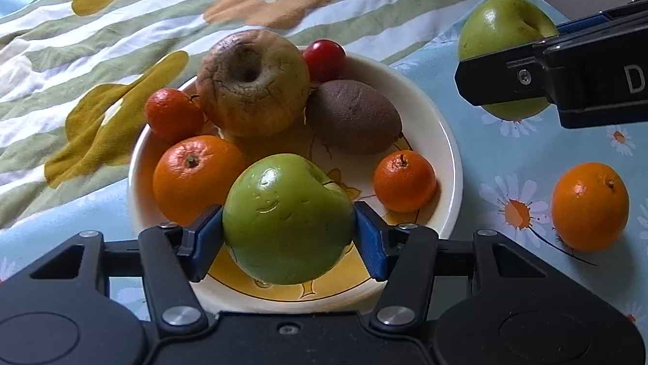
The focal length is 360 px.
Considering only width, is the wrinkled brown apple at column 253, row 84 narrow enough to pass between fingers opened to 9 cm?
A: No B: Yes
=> B
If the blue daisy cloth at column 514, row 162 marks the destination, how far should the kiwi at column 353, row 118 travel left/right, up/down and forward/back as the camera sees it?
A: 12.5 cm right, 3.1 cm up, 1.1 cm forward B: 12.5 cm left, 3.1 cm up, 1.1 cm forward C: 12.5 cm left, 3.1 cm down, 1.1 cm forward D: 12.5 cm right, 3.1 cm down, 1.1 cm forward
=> D
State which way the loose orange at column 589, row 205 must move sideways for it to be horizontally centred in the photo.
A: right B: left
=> B
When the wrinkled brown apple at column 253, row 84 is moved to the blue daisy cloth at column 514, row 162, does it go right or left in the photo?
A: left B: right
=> B
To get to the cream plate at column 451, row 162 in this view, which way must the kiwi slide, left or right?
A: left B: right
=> B
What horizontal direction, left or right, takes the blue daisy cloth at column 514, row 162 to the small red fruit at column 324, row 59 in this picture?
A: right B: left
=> B
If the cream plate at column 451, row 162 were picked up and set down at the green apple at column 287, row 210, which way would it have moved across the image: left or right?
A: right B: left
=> B
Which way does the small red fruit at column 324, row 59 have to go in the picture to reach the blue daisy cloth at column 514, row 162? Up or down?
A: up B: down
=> B
